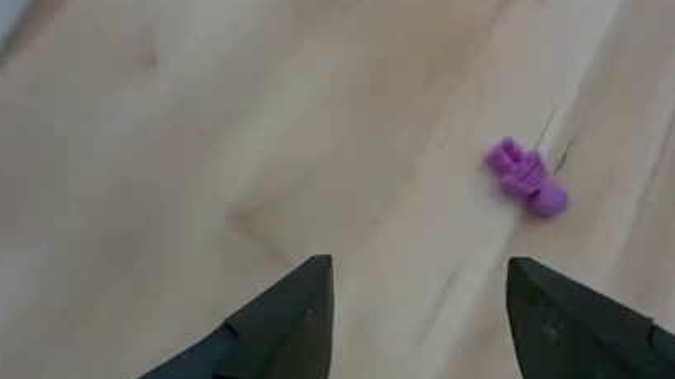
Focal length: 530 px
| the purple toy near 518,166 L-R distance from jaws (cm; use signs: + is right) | +4.3 |
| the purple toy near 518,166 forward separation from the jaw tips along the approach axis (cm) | 9.1 |
